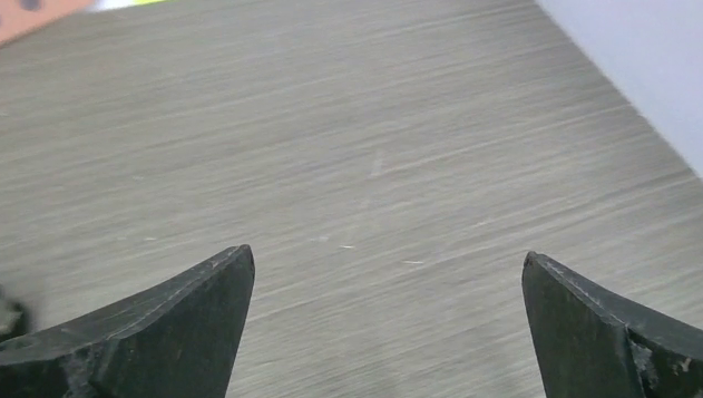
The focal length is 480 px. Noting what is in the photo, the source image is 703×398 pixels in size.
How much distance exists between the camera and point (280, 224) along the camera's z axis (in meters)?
0.36

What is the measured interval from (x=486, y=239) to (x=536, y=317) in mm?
213

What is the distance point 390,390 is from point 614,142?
277 mm

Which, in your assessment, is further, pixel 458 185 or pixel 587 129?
pixel 587 129

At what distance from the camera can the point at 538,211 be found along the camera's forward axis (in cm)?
35.0

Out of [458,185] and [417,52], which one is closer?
[458,185]

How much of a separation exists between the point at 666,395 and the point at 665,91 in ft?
1.35

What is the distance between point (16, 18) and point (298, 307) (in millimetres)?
442

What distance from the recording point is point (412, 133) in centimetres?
40.7

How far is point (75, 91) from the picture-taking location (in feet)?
1.53

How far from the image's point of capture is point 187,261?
34.5cm

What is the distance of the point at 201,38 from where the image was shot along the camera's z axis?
0.51 meters

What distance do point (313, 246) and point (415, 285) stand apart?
77mm

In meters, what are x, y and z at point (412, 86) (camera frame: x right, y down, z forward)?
(0.057, -0.104, 0.443)

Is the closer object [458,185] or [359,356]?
[359,356]

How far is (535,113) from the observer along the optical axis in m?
0.41

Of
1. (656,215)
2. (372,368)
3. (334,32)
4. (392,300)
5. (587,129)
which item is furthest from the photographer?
(334,32)

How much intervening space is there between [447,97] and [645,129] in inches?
6.83

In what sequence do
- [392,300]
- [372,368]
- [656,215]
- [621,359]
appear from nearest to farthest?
[621,359]
[372,368]
[392,300]
[656,215]

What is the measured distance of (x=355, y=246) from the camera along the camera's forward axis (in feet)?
1.12

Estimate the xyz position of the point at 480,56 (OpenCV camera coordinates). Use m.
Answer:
(0.127, -0.140, 0.465)

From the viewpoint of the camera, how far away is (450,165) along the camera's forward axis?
383 millimetres

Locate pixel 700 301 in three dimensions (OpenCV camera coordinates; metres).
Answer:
(0.231, 0.068, 0.297)
